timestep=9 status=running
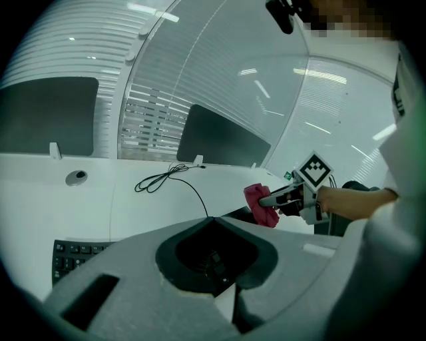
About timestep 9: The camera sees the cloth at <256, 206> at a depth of 10.3 in.
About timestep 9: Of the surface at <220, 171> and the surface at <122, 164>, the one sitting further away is the surface at <220, 171>.
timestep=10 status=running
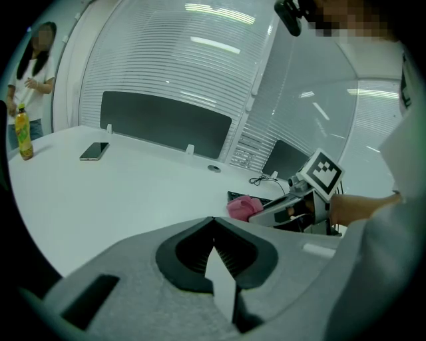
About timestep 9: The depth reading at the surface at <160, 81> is 9.9 in.
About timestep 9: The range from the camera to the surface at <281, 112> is 28.8 in.
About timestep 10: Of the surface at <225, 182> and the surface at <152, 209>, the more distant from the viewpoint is the surface at <225, 182>.
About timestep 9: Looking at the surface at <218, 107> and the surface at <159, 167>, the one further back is the surface at <218, 107>.
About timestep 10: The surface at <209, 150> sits 21.2 in from the camera.
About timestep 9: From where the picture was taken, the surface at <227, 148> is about 21.1 in away.
